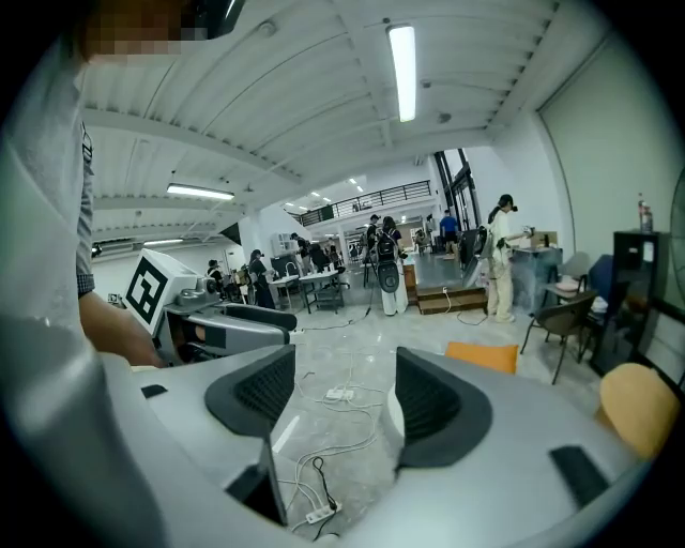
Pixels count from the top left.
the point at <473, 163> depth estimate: 2.63 metres
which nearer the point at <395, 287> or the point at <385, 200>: the point at <395, 287>
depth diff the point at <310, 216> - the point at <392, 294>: 2.88 metres
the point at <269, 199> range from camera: 3.36 metres
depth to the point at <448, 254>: 5.15 metres
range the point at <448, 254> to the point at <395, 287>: 4.28 metres
